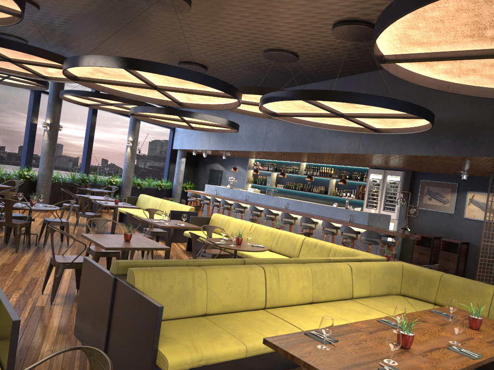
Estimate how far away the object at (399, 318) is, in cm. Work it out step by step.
Edges: (405, 308), (397, 328)
True size ~ 17.7 cm
Apparent size = sqrt((405 - 397)**2 + (328 - 308)**2) = 22 px
Focal length ~ 430 px
Depth = focal length * true size / apparent size = 430 * 17.7 / 22 = 346.0 cm
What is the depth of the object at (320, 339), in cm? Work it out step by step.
Edges: (305, 332), (335, 344)
True size ~ 23.4 cm
Apparent size = sqrt((335 - 305)**2 + (344 - 332)**2) = 32 px
Depth = focal length * true size / apparent size = 430 * 23.4 / 32 = 314.4 cm
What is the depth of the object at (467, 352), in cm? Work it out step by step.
Edges: (447, 344), (482, 357)
True size ~ 27.3 cm
Apparent size = sqrt((482 - 447)**2 + (357 - 344)**2) = 37 px
Depth = focal length * true size / apparent size = 430 * 27.3 / 37 = 317.3 cm
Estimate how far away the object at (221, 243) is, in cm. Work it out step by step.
Edges: (214, 243), (229, 243)
True size ~ 24.1 cm
Apparent size = 229 - 214 = 15 px
Depth = focal length * true size / apparent size = 430 * 24.1 / 15 = 690.9 cm
